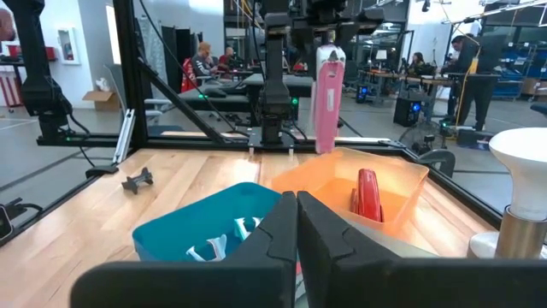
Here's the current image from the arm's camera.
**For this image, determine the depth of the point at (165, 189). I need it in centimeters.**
Approx. 53.7 cm.

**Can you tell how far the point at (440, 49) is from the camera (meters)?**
Approx. 4.075 m.

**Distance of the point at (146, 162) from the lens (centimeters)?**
Approx. 66.4 cm.

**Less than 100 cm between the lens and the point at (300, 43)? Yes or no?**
Yes.

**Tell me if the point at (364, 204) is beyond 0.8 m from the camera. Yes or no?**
No.

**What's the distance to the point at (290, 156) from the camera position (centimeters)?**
Approx. 74.6 cm.

